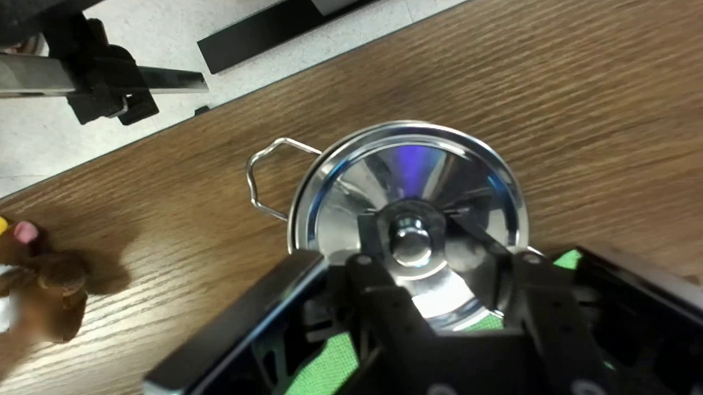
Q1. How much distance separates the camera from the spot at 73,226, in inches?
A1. 8.6 inches

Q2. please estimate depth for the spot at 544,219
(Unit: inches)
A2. 8.0 inches

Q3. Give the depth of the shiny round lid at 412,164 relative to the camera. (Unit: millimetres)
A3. 170 millimetres

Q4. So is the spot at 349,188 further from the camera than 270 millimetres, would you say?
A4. no

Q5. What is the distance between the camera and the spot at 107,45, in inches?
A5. 8.6 inches

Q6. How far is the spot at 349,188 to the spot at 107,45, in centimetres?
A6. 15.9 centimetres

